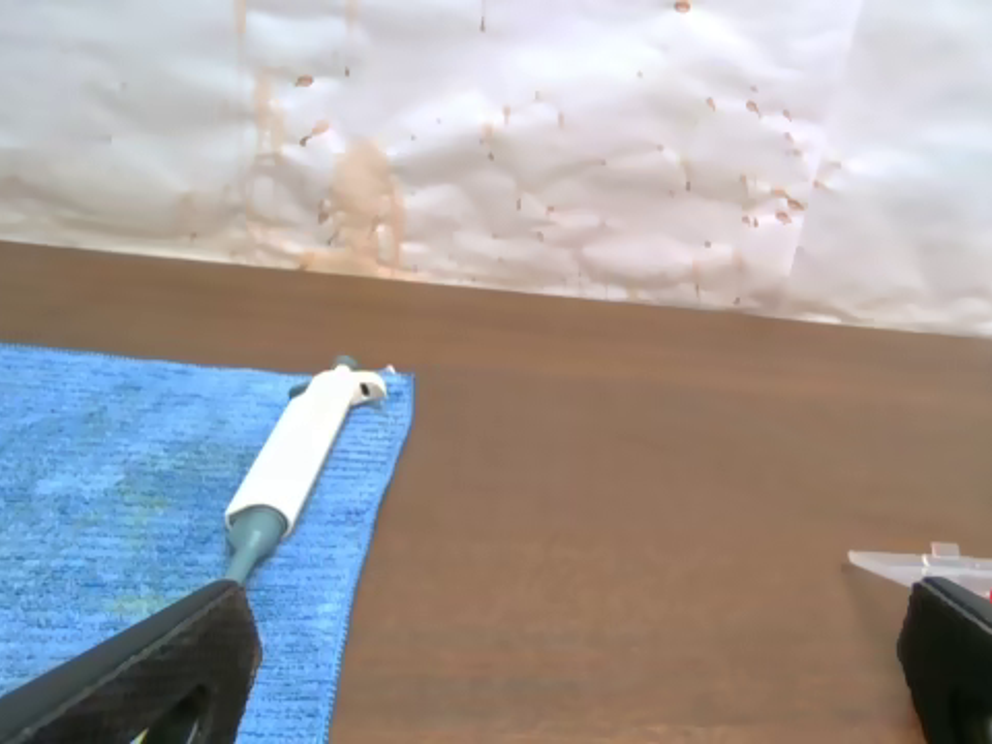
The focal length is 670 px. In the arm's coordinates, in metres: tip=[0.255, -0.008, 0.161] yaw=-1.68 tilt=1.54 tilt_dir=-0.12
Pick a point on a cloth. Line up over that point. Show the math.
Cloth: pixel (60, 519)
Going straight down, the gripper lands: below the picture
Gap right in the picture ≈ -0.226 m
Gap up in the picture ≈ 0.159 m
Picture right, in the arm's axes = (cos(yaw), sin(yaw)) = (cos(-1.68), sin(-1.68)) = (-0.109, -0.994)
Picture up, in the arm's axes = (-sin(yaw), cos(yaw)) = (0.994, -0.109)
Move = gap right × picture right + gap up × picture up = -0.226 × (-0.109, -0.994) + 0.159 × (0.994, -0.109) = (0.183, 0.207) m
New position = tip + move = (0.255, -0.008) + (0.183, 0.207) = (0.438, 0.199) m
Length of the move = √(0.183² + 0.207²) = 0.276 m
Lined up before the move (within 0.02 m)? 0.276 ≥ 0.02, so no
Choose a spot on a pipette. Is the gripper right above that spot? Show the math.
Pipette: pixel (298, 466)
Going straight down, the gripper lands: below the picture
Gap right in the picture ≈ -0.126 m
Gap up in the picture ≈ 0.197 m
Picture right, in the arm's axes = (cos(yaw), sin(yaw)) = (cos(-1.68), sin(-1.68)) = (-0.109, -0.994)
Picture up, in the arm's axes = (-sin(yaw), cos(yaw)) = (0.994, -0.109)
Move = gap right × picture right + gap up × picture up = -0.126 × (-0.109, -0.994) + 0.197 × (0.994, -0.109) = (0.210, 0.104) m
New position = tip + move = (0.255, -0.008) + (0.210, 0.104) = (0.465, 0.096) m
Length of the move = √(0.210² + 0.104²) = 0.234 m
Lined up (within 0.02 m)? 0.234 ≥ 0.02, so no
